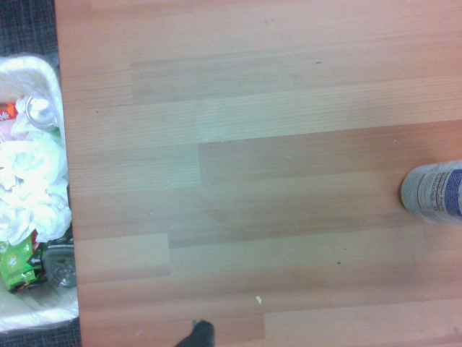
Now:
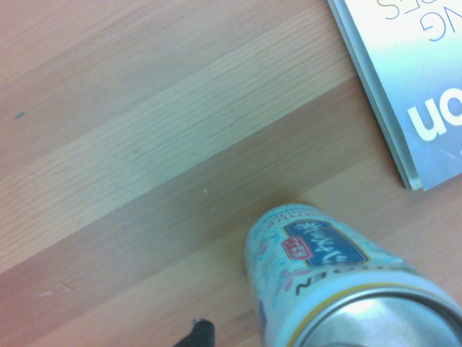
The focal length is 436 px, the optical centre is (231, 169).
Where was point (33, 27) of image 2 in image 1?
[345, 21]
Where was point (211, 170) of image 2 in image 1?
[402, 131]
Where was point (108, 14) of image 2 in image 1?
[386, 30]
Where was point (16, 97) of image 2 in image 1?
[320, 51]
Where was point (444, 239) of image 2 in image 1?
out of view
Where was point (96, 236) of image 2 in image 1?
[326, 139]
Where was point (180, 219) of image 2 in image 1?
[374, 149]
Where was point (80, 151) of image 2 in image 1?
[339, 92]
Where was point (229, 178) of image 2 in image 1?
[409, 139]
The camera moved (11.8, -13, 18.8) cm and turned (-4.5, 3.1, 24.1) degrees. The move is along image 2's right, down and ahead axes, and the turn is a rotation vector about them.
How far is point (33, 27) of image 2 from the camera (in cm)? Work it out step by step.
In image 1: (345, 21)
Lens distortion: small
Without the rotation = (345, 21) rotated by (4.5, -3.1, -24.1) degrees = (245, -46)
Parallax in x = 245 − 33 = 212 px
Pixels from centre = 245 − 231 = 14 px
Depth = (focal length × move right − pixels from centre × move ahead) / parallax = (436 × 11.8 − 14 × 18.8) / 212 = (5144.8 − 263.2) / 212 = 4881.6 / 212 = 23.0 cm
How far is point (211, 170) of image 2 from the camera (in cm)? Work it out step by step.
In image 1: (402, 131)
Lens distortion: small
Without the rotation = (402, 131) rotated by (4.5, -3.1, -24.1) degrees = (341, 36)
Parallax in y = 36 − 170 = -134 px
Pixels from centre = 36 − 169 = -133 px
Depth = (focal length × move down − pixels from centre × move ahead) / parallax = (436 × (-13) − (-133) × 18.8) / (-134) = (-5668 − (-2500.4)) / (-134) = -3167.6 / (-134) = 23.6 cm
